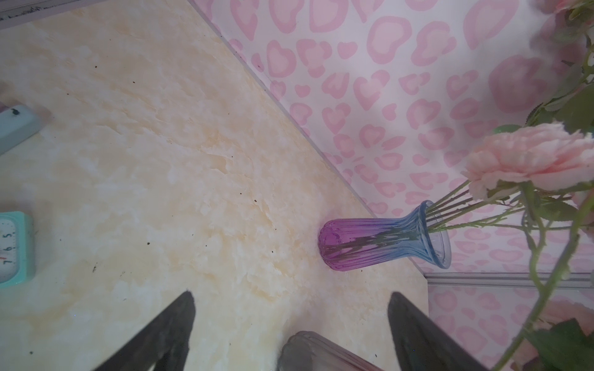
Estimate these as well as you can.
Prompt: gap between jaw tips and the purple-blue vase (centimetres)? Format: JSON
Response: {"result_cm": 34.5}

